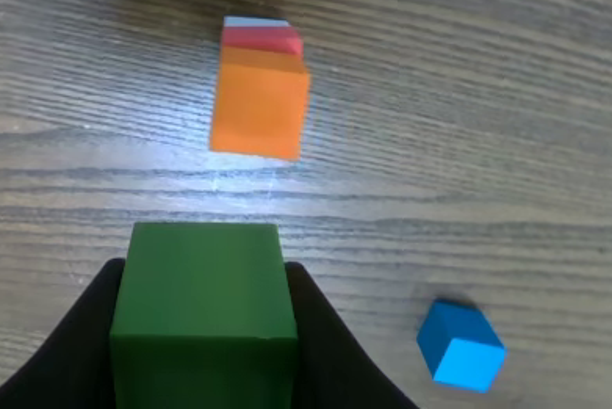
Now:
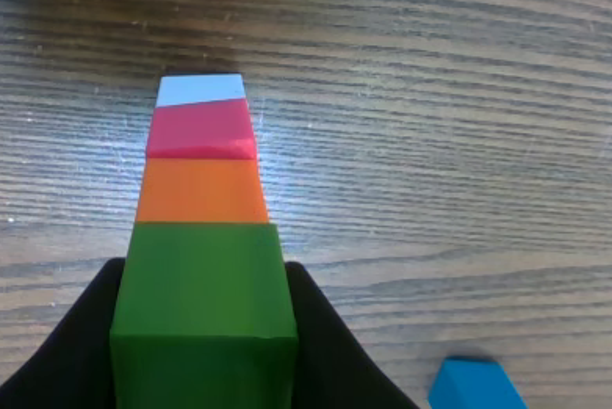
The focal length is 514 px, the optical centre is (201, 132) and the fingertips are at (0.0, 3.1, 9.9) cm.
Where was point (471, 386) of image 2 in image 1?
[455, 331]
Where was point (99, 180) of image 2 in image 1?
[163, 100]
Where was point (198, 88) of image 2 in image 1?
[254, 23]
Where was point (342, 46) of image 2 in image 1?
[367, 6]
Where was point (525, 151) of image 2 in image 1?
[510, 112]
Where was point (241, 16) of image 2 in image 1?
out of view
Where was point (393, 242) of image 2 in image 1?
[398, 182]
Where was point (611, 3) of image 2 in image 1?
out of view
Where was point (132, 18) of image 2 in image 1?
out of view
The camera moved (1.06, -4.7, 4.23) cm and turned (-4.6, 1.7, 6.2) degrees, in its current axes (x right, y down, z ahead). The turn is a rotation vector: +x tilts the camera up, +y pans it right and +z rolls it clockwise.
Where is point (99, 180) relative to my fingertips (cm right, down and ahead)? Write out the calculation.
Same point in image 1: (163, 100)
Lens distortion: small
Corrected for the turn = (163, 100) rotated by (4.6, -1.7, -6.2) degrees = (142, 63)
Shift in y = 63 − 180 = -117 px
Pixels from centre = 63 − 132 = -69 px
Depth = (focal length × move down − pixels from centre × move ahead) ÷ shift = (514 × (-4.7) − (-69) × 4.23) ÷ (-117) = (-2415.8 − (-291.87)) ÷ (-117) = -2123.93 ÷ (-117) = 18.2 cm
Right of the camera = (x − centre x) × depth ÷ focal length = (99 − 201) × 18.2 ÷ 514 = -3.6 cm
Down from the camera = (y − centre y) × depth ÷ focal length = (180 − 132) × 18.2 ÷ 514 = 1.7 cm
Offset = (right, down, depth) − fingertips = (-3.6, 1.7, 18.2) − (0.0, 3.1, 9.9) = (-3.6, -1.4, 8.3) cm
If I closed now, would that point be between the fingertips? no
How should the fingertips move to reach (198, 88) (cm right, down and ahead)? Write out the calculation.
Same point in image 1: (254, 23)
Lens distortion: small
Corrected for the turn = (254, 23) rotated by (4.6, -1.7, -6.2) degrees = (225, -25)
Shift in y = -25 − 88 = -113 px
Pixels from centre = -25 − 132 = -157 px
Depth = (focal length × move down − pixels from centre × move ahead) ÷ shift = (514 × (-4.7) − (-157) × 4.23) ÷ (-113) = (-2415.8 − (-664.11)) ÷ (-113) = -1751.69 ÷ (-113) = 15.5 cm
Right of the camera = (x − centre x) × depth ÷ focal length = (198 − 201) × 15.5 ÷ 514 = -0.1 cm
Down from the camera = (y − centre y) × depth ÷ focal length = (88 − 132) × 15.5 ÷ 514 = -1.3 cm
Offset = (right, down, depth) − fingertips = (-0.1, -1.3, 15.5) − (0.0, 3.1, 9.9) = (-0.1, -4.4, 5.6) cm
If I closed now, would that point be between the fingertips? no
